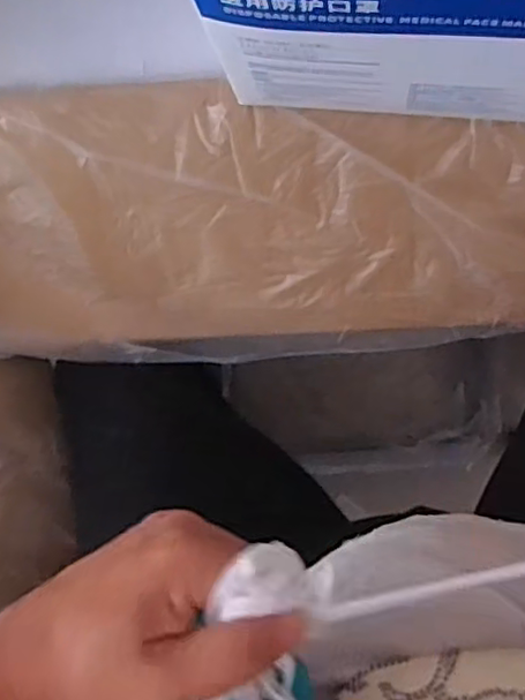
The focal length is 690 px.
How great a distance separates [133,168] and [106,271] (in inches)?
3.38

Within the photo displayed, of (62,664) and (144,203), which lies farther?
(144,203)

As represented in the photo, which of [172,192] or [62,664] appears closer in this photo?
[62,664]

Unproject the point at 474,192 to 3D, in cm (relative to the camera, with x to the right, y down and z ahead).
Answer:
(14.9, -11.2, 46.7)

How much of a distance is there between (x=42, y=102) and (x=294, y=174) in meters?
0.178

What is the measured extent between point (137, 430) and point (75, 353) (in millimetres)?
76

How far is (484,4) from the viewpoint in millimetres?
284

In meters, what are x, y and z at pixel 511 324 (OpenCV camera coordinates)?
(0.194, -0.022, 0.530)

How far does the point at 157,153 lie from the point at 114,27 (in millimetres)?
154

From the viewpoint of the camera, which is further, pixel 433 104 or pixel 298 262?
pixel 298 262

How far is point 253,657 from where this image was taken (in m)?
0.264

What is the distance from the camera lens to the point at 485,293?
51.7 centimetres

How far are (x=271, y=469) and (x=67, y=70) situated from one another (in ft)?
1.168

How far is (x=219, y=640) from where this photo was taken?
26.4 cm

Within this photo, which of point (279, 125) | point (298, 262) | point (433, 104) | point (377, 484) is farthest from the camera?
point (377, 484)

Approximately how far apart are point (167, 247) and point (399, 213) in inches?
6.86

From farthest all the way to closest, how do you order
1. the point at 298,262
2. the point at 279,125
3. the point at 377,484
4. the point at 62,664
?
the point at 377,484 > the point at 298,262 > the point at 279,125 > the point at 62,664

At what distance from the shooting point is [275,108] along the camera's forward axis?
450 millimetres

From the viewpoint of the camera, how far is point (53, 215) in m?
0.497

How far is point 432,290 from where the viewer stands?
522 millimetres

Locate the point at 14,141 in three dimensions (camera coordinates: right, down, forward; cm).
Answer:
(-17.0, -14.5, 46.9)

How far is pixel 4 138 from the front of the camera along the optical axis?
471mm

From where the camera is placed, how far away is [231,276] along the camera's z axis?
1.740 ft
